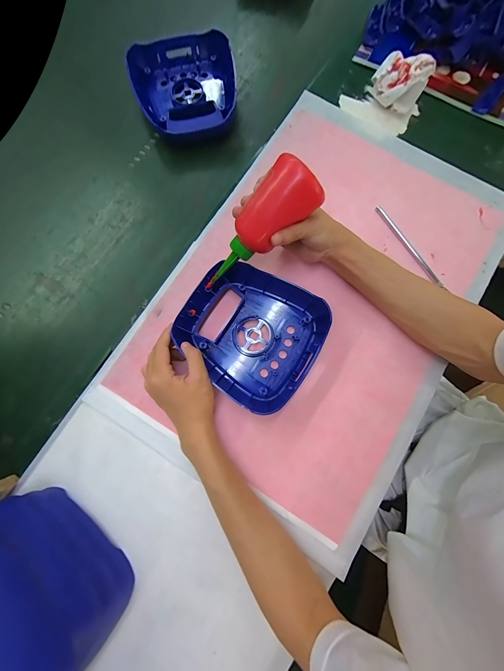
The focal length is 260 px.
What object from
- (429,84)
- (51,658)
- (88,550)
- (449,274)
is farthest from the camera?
(429,84)

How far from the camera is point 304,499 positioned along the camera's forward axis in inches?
12.86

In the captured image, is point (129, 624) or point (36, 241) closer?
point (129, 624)

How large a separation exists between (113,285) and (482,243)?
0.56 m

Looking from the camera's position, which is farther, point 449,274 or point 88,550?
point 449,274

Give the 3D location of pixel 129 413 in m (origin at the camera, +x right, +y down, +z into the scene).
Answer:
(-0.164, 0.105, 0.351)

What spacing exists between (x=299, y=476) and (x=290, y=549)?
7.5 centimetres

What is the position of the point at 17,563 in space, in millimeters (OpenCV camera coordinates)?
(-220, 214, 245)

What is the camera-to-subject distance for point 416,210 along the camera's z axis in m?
0.41

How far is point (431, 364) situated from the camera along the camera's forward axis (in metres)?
0.37

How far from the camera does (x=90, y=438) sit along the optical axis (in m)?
0.34

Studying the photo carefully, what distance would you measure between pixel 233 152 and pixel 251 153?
0.03 metres

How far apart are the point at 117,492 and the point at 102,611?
0.11 m

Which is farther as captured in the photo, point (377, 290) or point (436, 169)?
point (436, 169)

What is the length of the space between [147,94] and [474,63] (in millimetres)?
549

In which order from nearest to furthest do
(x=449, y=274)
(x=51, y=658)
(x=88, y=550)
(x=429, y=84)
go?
(x=51, y=658) → (x=88, y=550) → (x=449, y=274) → (x=429, y=84)

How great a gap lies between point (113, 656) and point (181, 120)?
715 millimetres

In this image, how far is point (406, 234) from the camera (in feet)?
1.33

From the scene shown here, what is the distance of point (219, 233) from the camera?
1.288 ft

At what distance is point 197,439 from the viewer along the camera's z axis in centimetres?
29.6

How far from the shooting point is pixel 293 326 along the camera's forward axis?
1.206ft

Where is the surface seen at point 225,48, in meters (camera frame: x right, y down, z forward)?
(-0.044, -0.472, 0.429)

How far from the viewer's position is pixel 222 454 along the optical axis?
30.7cm
